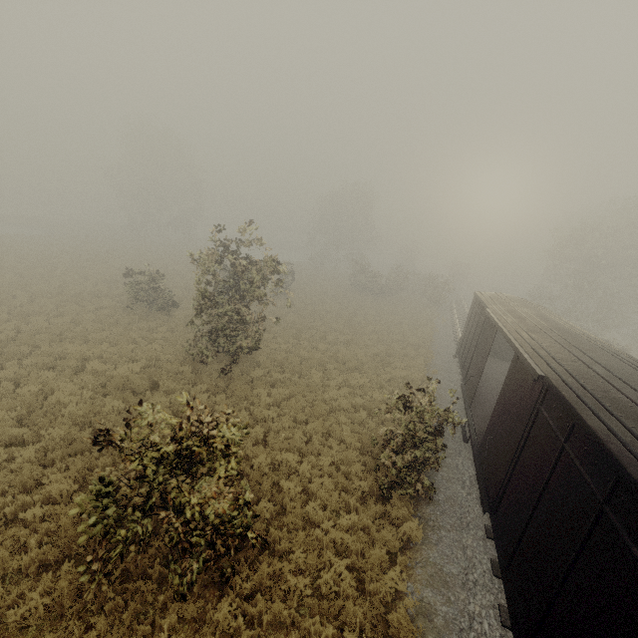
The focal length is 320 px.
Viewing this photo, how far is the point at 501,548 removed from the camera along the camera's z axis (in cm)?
638

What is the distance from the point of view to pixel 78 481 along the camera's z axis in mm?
8453

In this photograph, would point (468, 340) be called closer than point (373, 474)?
No

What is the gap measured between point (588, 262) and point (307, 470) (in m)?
31.2

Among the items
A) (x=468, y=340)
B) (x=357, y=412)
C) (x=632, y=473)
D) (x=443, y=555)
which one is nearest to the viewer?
(x=632, y=473)

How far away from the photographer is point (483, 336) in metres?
12.9

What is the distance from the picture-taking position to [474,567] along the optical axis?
24.4 feet

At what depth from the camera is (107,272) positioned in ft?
93.1

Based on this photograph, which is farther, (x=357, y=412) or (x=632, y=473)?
(x=357, y=412)

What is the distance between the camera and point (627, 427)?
4508mm

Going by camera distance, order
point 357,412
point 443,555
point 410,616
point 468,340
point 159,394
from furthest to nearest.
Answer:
point 468,340
point 357,412
point 159,394
point 443,555
point 410,616

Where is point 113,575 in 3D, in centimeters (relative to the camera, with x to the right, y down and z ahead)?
(-396, 493, 613)

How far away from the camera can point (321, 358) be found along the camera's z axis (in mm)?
17500

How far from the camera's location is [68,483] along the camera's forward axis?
785cm

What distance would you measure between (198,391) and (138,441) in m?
6.94

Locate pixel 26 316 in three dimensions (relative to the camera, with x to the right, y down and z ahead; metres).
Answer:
(-15.25, -0.13, 16.62)

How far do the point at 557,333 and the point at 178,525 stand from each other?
1074 centimetres

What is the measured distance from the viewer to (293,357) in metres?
17.0

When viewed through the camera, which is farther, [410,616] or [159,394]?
[159,394]

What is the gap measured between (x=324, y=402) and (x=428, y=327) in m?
16.5

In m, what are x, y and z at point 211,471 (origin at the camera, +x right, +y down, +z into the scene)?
(-2.16, 3.07, 6.44)

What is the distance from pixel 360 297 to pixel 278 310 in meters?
13.9
